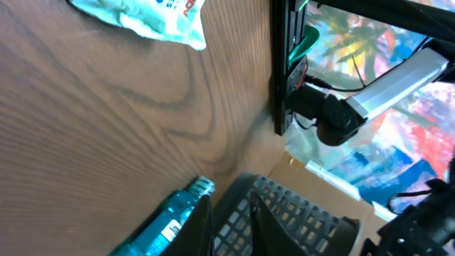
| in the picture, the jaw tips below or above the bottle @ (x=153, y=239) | Above |
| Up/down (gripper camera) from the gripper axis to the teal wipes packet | Up |
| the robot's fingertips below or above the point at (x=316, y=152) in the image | Below |
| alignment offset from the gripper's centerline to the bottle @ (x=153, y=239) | 10 centimeters to the left; 19 centimeters down |
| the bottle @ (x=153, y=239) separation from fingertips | 26 centimeters |
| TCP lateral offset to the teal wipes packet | 4 centimeters to the left |
